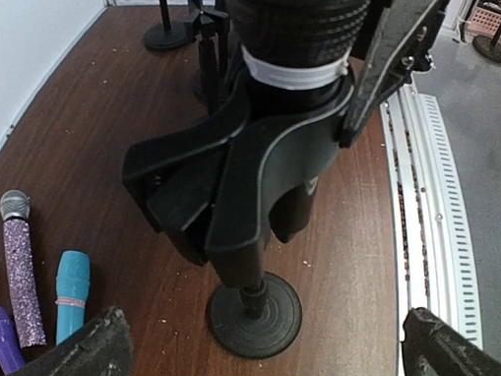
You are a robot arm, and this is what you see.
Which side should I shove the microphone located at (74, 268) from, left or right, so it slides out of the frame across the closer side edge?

right

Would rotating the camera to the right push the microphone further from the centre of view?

yes

